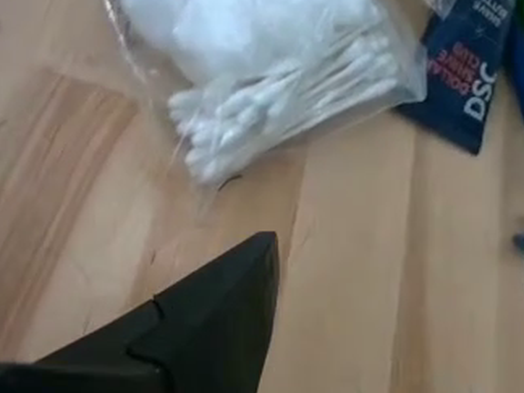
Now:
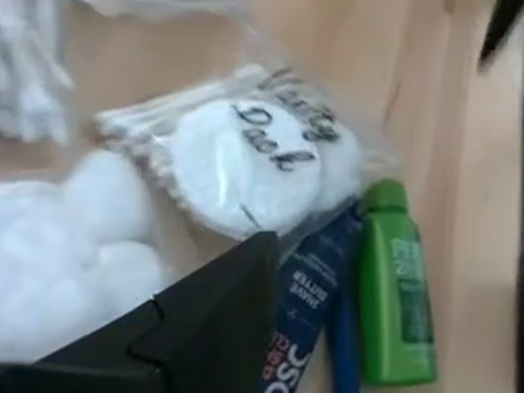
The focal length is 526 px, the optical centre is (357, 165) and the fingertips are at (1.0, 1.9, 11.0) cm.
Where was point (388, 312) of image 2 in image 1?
out of view
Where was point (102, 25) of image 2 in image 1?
out of view
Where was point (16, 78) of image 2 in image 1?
out of view
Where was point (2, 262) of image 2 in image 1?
out of view
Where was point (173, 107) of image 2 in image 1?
out of view
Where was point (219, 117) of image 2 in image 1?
out of view
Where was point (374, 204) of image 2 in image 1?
out of view
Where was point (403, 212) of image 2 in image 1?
out of view
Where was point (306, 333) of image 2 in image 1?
[493, 52]
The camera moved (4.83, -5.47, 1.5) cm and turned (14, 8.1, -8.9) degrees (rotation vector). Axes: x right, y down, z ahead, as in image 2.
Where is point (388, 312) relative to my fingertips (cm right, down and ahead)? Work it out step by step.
In image 1: out of view, so can't triangulate
Depth ≈ 23.6 cm
Right of the camera = (x - centre x) * depth / focal length = (388 - 357) * 23.6 / 526 = 1.4 cm
Down from the camera = (y - centre y) * depth / focal length = (312 - 165) * 23.6 / 526 = 6.6 cm
Offset = (right, down, depth) - fingertips = (1.4, 6.6, 23.6) - (1.0, 1.9, 11.0) = (0.4, 4.7, 12.6) cm
Between the fingers? no
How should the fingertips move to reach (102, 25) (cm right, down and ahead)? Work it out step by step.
In image 1: out of view, so can't triangulate
Depth ≈ 21.1 cm
Right of the camera = (x - centre x) * depth / focal length = (102 - 357) * 21.1 / 526 = -10.2 cm
Down from the camera = (y - centre y) * depth / focal length = (25 - 165) * 21.1 / 526 = -5.6 cm
Offset = (right, down, depth) - fingertips = (-10.2, -5.6, 21.1) - (1.0, 1.9, 11.0) = (-11.2, -7.5, 10.1) cm
Between the fingers? no
